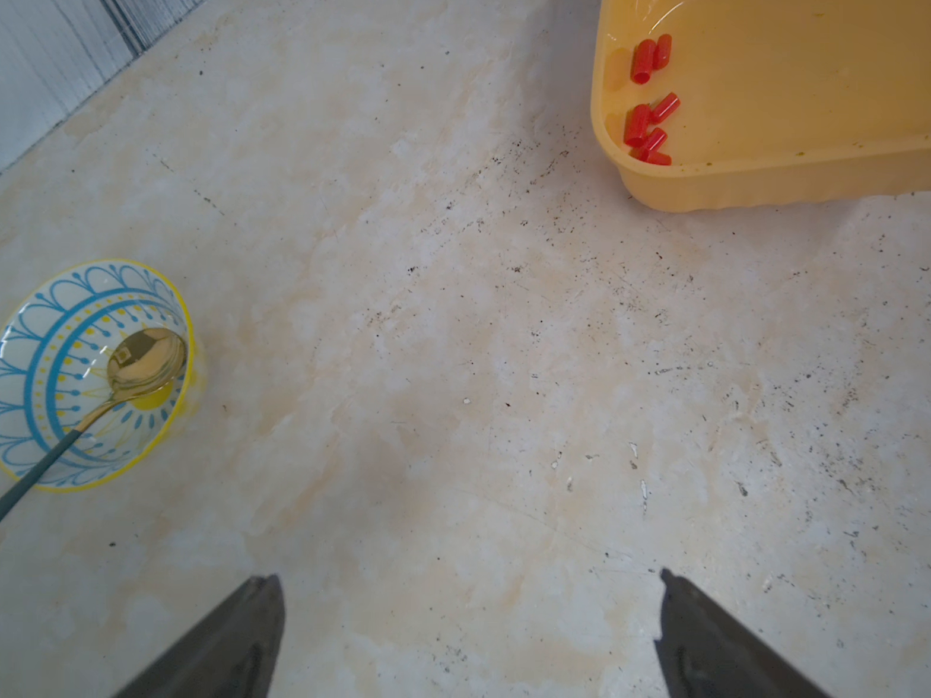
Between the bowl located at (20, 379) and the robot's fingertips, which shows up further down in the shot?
the robot's fingertips

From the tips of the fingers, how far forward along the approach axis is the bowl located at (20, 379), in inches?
5.3 in

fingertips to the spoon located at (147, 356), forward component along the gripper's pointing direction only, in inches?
6.1 in

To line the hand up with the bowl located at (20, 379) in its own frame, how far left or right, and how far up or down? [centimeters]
24.6 cm to the left, then 2.3 cm down

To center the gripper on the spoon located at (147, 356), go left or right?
left

